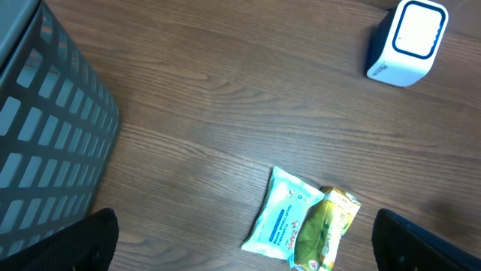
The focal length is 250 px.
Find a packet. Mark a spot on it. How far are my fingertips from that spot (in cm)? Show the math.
Where the fingertips would meet: pixel (239, 223), depth ≈ 9.5 cm
Packet: pixel (291, 196), depth ≈ 37.3 cm
Ahead = object depth - fingertip depth = 37.3 - 9.5 = 27.8 cm
Right of the fingertips ≈ 7.6 cm
Down from the fingertips ≈ 5.8 cm
Distance = sqrt(ahead^2 + right^2 + down^2) = sqrt(27.8^2 + 7.6^2 + 5.8^2) = 29.4 cm
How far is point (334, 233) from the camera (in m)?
0.347
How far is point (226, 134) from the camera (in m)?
0.411
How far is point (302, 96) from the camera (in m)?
0.438
